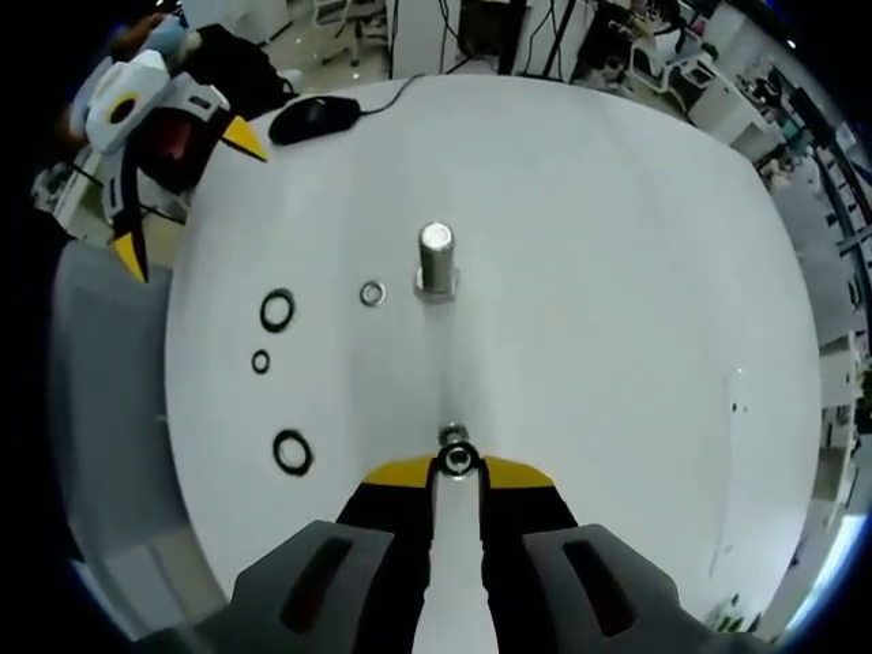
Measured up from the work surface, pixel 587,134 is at 0 cm.
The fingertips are 6 cm off the work surface.
